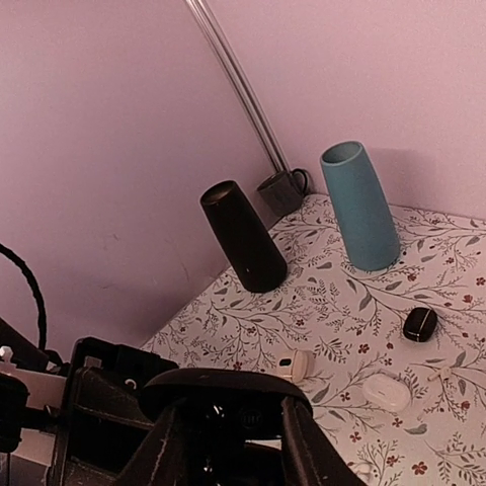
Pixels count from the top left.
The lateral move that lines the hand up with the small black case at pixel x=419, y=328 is 0.26 meters to the right.
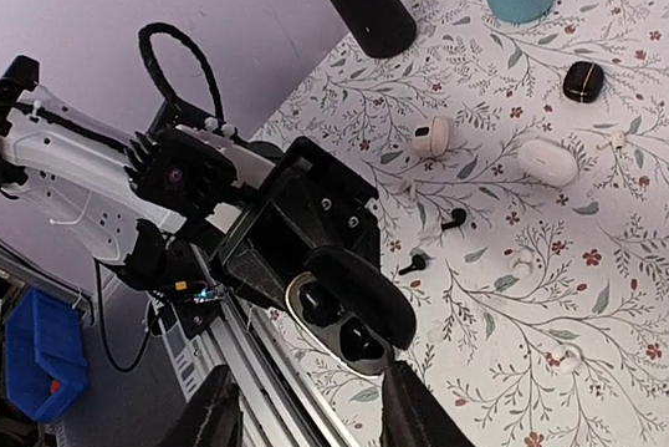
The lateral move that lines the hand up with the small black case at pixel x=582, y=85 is 0.30 meters to the right.
